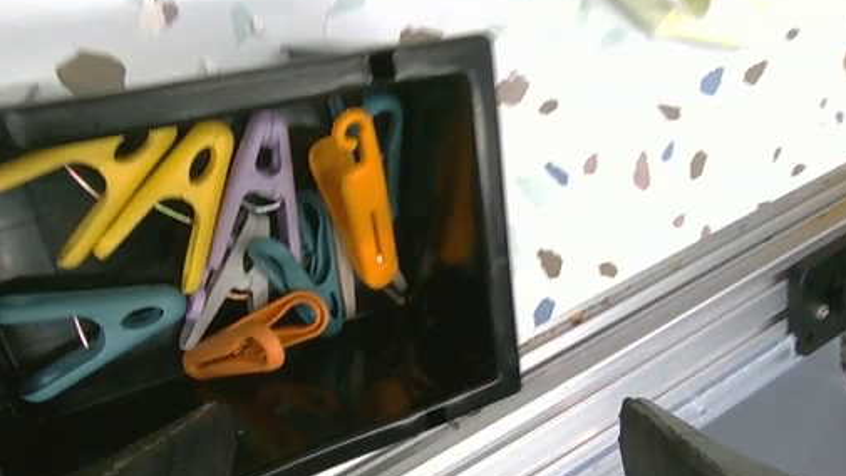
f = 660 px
The longest measurement of the orange clothespin located at (247, 347) is around 0.05 metres.
Taking depth into account, the teal clip located at (128, 314) and the orange clothespin located at (247, 347) are 0.04 metres apart.
